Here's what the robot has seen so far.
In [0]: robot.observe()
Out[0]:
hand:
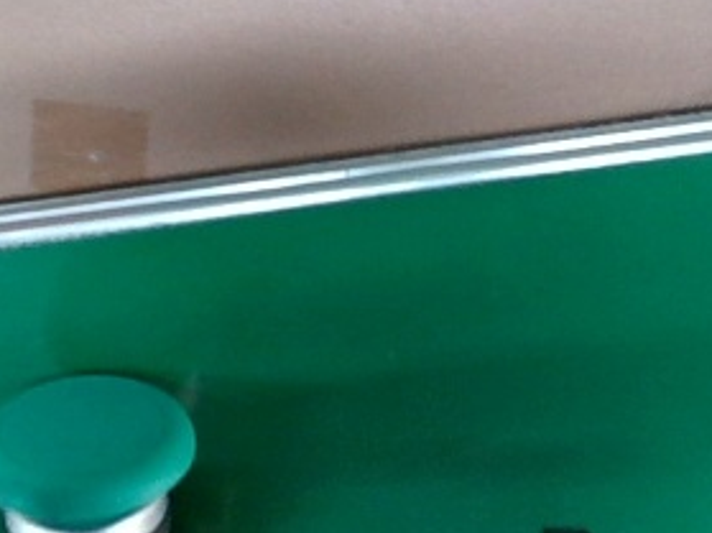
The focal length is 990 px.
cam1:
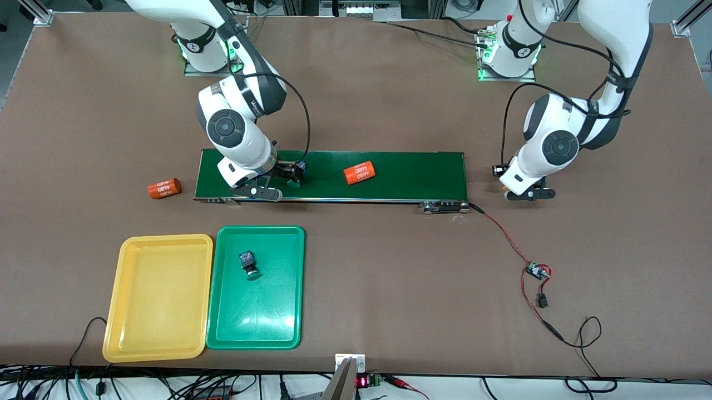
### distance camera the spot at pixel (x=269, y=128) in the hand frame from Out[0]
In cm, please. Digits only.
24.4

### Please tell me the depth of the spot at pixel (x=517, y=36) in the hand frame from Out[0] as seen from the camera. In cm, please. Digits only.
23.6

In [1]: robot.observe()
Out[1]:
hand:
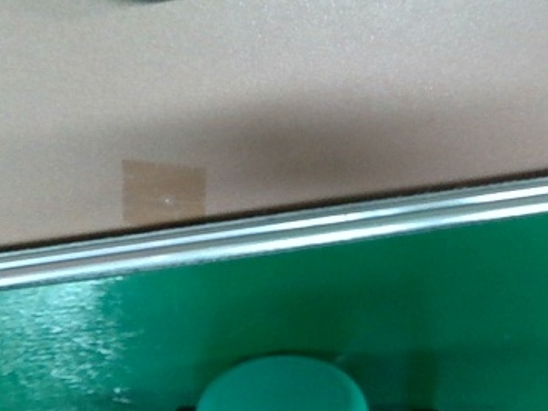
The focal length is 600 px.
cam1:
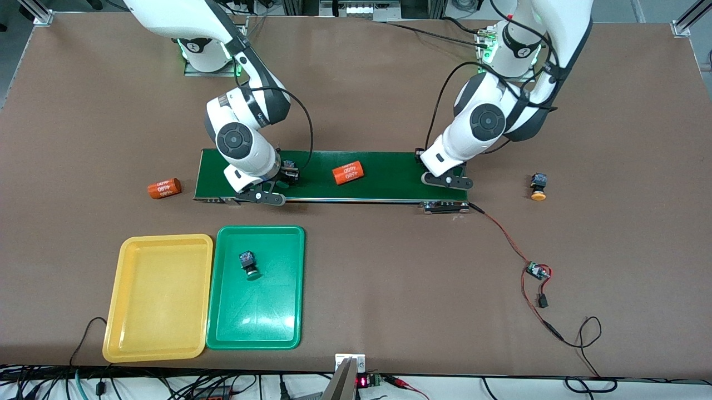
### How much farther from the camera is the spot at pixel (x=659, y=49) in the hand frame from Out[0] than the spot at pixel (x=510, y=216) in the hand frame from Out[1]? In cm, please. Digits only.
10.4

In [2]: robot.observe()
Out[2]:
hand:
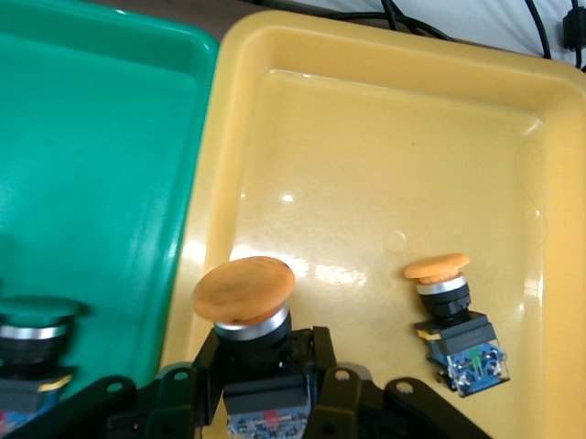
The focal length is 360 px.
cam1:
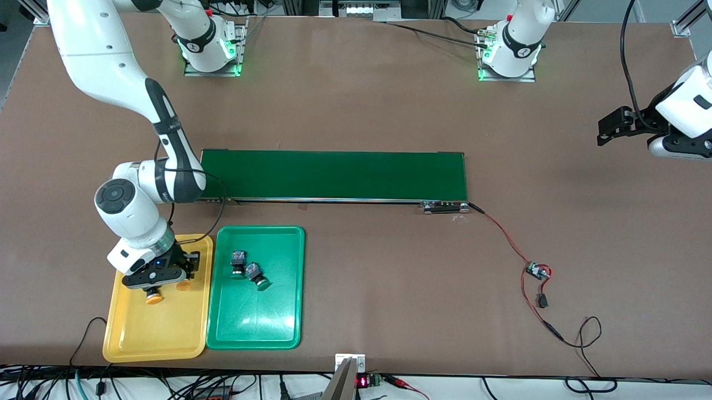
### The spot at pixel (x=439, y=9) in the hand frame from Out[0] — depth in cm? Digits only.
23.4

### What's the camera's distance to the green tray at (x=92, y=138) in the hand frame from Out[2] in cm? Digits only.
23.3

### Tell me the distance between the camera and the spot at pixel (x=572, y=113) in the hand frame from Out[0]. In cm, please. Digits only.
24.2

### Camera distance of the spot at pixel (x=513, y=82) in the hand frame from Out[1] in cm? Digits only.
19.0

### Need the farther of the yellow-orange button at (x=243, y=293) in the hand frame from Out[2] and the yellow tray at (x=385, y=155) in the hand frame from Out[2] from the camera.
yellow tray

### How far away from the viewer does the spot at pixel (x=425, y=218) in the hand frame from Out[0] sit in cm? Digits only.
17.7

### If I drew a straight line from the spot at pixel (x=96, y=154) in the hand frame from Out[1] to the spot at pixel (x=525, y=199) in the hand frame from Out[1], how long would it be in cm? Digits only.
14.7

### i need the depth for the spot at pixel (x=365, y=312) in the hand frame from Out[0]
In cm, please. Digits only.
18.3

